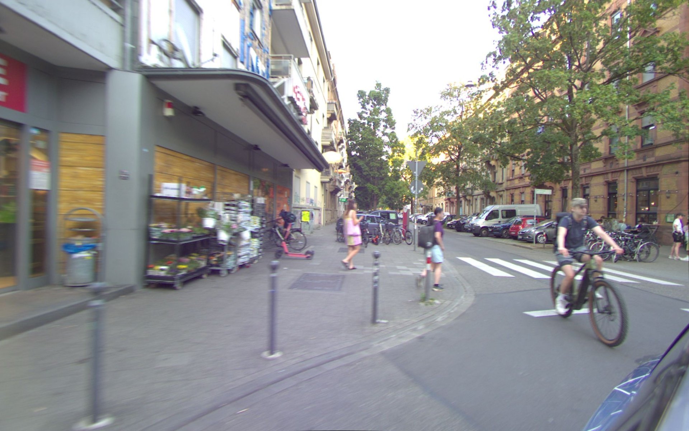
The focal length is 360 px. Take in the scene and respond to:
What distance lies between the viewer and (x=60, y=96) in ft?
18.3

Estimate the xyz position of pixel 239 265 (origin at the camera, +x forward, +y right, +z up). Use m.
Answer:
(8.62, -2.44, -1.26)

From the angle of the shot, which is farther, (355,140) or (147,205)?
(355,140)

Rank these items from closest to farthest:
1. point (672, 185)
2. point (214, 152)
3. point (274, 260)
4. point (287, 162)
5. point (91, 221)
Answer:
point (91, 221)
point (214, 152)
point (274, 260)
point (287, 162)
point (672, 185)

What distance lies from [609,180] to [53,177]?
1132 inches

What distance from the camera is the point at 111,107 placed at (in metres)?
5.70

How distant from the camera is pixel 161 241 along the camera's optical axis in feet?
20.5

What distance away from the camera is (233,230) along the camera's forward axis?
24.6ft

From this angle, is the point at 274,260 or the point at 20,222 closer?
the point at 20,222

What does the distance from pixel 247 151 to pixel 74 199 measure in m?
6.01

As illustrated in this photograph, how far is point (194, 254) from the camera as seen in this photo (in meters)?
7.18

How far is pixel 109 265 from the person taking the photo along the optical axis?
5.70m

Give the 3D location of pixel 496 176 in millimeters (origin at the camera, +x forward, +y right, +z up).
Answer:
(44320, 19507, 4124)

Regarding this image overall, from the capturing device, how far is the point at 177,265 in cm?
603

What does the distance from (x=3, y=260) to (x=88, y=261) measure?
1.79m

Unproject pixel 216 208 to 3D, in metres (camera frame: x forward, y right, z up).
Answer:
(7.53, -2.62, 0.06)

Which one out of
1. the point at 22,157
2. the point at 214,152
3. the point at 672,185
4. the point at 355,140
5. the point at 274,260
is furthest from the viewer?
the point at 355,140

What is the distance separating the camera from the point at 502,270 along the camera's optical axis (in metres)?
9.65

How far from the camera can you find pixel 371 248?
14190 mm

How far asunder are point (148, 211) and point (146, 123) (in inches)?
56.4

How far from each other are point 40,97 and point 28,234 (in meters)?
1.96

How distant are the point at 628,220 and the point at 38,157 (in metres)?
27.7
